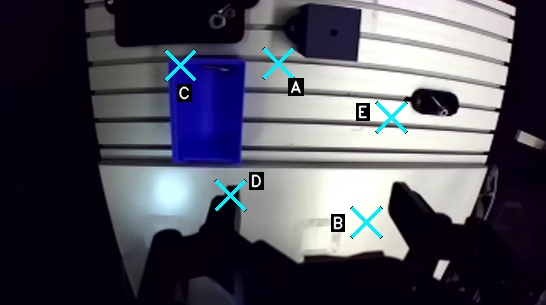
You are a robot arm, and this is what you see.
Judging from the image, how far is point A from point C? ~151mm
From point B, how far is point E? ~218mm
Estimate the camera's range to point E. ~513mm
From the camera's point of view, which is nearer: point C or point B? point C
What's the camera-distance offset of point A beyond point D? ~316mm
